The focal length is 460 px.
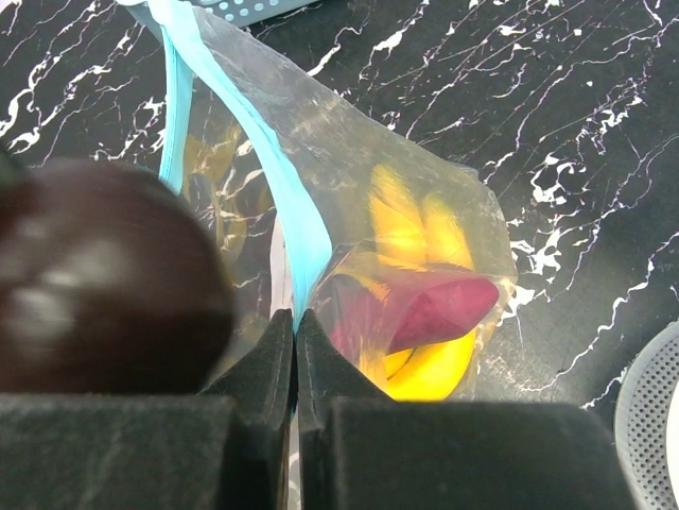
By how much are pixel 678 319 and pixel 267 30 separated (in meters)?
0.419

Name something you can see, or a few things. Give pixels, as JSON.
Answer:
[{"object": "zipper", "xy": [286, 201]}, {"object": "yellow banana", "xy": [403, 222]}]

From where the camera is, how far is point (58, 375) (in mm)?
84

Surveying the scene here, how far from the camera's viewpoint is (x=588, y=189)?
0.374 meters

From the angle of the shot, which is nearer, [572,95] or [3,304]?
[3,304]

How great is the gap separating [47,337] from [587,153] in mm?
401

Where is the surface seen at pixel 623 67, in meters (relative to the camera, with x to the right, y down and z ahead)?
(0.229, -0.152, 0.393)

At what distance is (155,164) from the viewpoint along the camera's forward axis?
0.425m

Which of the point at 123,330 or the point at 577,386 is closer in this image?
the point at 123,330

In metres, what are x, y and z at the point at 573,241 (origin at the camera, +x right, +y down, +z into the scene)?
(0.178, -0.010, 0.366)

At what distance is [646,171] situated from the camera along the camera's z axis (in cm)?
37.2

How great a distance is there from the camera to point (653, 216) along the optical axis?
0.364 meters

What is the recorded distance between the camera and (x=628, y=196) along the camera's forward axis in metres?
0.369

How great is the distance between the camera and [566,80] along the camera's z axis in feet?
1.299

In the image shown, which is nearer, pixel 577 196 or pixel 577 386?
pixel 577 386

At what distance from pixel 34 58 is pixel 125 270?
52.7 cm

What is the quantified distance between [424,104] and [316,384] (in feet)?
1.190

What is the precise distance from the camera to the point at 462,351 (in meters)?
0.314
